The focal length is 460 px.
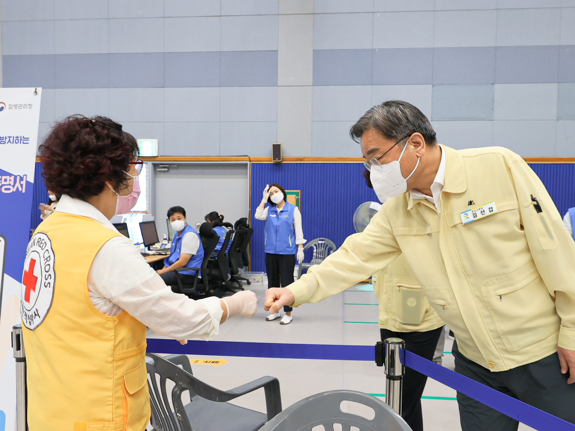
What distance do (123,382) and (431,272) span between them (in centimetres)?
96

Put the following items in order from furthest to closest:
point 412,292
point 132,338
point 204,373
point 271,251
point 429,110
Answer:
point 429,110, point 271,251, point 204,373, point 412,292, point 132,338

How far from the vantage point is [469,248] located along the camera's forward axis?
4.53 feet

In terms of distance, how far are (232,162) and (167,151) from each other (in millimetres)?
1304

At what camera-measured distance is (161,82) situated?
365 inches

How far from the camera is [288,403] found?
128 inches

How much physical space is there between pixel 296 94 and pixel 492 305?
26.5 ft

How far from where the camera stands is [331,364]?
13.4ft

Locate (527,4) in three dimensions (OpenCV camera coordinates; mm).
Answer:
(4381, -3837, 8400)

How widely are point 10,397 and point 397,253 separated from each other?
1745 mm

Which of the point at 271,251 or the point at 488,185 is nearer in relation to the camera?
the point at 488,185

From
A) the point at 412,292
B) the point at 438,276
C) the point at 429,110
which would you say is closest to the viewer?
the point at 438,276

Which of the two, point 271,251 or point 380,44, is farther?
point 380,44

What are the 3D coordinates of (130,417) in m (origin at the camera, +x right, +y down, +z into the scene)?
(-0.41, 0.53, 1.21)

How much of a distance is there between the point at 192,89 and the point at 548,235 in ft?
28.5

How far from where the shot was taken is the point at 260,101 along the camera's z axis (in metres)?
9.08

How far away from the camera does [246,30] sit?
9.05m

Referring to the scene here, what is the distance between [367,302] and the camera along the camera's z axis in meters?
7.05

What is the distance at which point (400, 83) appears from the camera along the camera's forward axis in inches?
345

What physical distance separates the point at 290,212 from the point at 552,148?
5555 millimetres

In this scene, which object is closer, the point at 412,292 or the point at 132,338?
the point at 132,338

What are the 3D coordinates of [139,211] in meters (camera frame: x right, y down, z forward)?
(-2.97, -0.07, 9.37)

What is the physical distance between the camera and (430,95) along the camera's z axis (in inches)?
342
